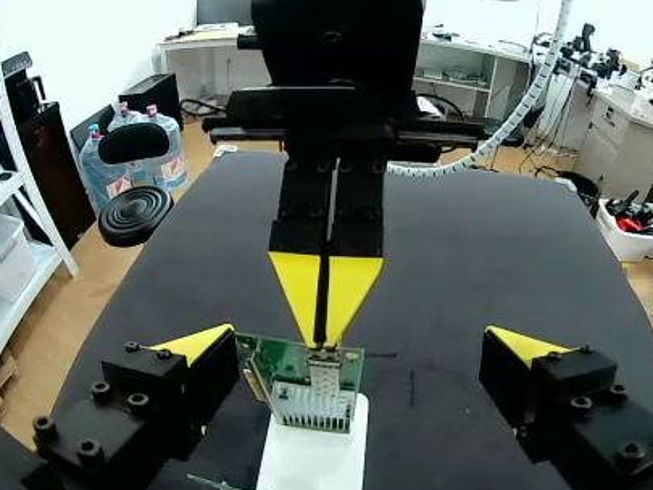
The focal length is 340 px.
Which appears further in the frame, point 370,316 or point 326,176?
point 370,316

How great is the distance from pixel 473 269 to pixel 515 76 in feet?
8.283

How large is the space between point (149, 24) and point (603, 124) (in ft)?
10.485

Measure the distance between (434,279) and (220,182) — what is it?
0.361m

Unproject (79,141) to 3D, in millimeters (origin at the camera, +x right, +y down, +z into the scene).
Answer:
(-1550, -579, 1621)

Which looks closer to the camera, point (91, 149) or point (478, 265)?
point (478, 265)

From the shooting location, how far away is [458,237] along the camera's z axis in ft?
1.425

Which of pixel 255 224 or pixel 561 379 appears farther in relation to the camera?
pixel 255 224

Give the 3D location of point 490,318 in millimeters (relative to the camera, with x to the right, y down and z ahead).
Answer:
(178, 85, 337)

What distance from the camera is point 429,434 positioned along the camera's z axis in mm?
251

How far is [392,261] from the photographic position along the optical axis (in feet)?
1.328

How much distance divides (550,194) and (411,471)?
51.6 cm

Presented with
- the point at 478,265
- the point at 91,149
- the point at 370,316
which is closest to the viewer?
the point at 370,316

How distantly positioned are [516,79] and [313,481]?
110.65 inches

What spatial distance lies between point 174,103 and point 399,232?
2393mm

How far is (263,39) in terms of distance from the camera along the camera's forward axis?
122mm

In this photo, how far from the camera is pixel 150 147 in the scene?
1.149 m

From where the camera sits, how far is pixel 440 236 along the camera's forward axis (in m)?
0.437

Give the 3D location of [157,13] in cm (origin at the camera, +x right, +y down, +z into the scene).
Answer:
(-141.5, -176.9, 198.9)

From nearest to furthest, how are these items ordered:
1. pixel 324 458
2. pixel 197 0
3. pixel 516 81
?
pixel 324 458, pixel 516 81, pixel 197 0

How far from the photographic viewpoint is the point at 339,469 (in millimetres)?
228

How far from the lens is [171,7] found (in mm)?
2113

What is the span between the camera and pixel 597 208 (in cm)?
140.7
